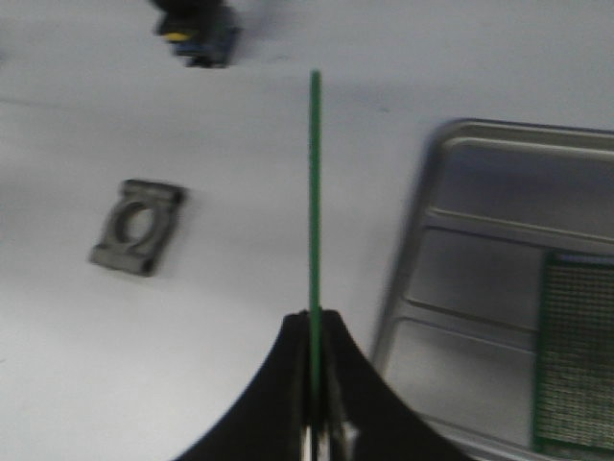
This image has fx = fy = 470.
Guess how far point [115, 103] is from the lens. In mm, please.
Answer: Somewhere near 308mm.
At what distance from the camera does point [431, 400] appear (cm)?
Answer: Approximately 19.0cm.
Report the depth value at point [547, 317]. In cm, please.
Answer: 18.7cm.
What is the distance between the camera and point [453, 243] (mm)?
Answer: It's about 209mm away.
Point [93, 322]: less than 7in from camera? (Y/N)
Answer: N
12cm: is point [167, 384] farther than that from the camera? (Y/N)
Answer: Y
